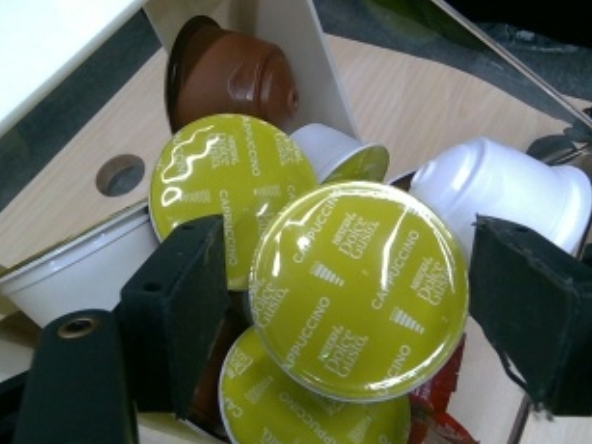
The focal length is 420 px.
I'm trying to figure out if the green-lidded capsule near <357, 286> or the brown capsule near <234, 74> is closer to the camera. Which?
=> The green-lidded capsule
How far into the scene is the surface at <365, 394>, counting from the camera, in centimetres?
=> 8.1 centimetres
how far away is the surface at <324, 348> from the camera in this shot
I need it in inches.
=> 3.3 inches
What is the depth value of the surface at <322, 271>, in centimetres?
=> 8.8 centimetres
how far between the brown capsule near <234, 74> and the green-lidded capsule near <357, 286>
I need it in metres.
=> 0.082 metres
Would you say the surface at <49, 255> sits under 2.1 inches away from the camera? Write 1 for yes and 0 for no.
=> 0
